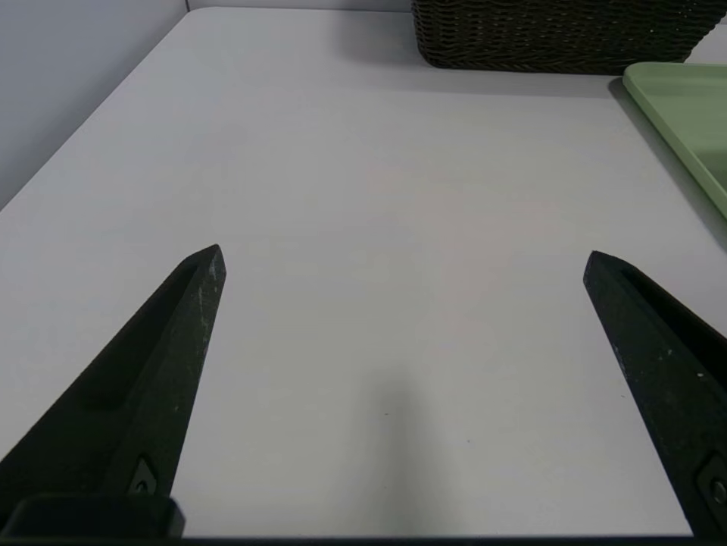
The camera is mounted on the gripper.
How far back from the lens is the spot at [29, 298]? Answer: I'd estimate 23.6 centimeters.
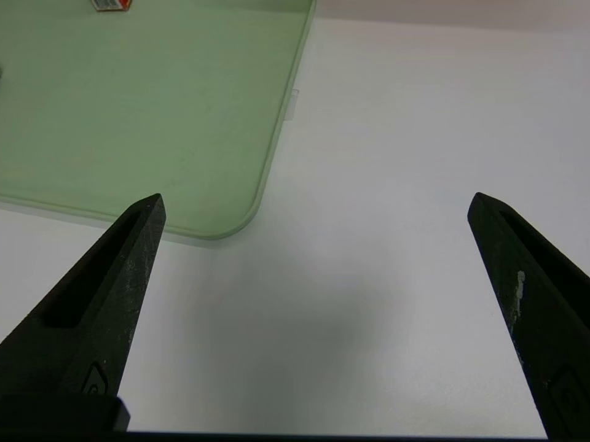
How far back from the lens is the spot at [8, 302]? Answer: I'd estimate 26.5 centimeters.
